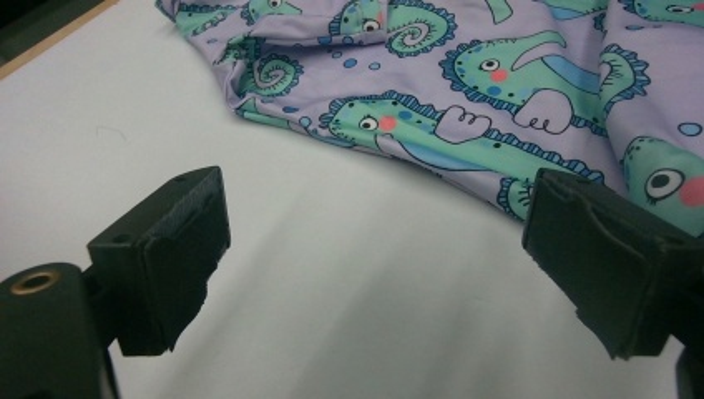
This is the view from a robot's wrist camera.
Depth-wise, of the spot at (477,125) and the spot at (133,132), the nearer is the spot at (477,125).
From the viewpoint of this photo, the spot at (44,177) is 21.1 centimeters away.
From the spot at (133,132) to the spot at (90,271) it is 18.2 centimeters.
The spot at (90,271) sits 6.5 centimeters from the camera.
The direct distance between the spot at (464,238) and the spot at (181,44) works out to 25.6 centimeters.
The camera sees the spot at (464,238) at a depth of 13.2 centimeters.
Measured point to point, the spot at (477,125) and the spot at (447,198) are 4.0 centimeters apart.
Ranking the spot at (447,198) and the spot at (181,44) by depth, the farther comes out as the spot at (181,44).
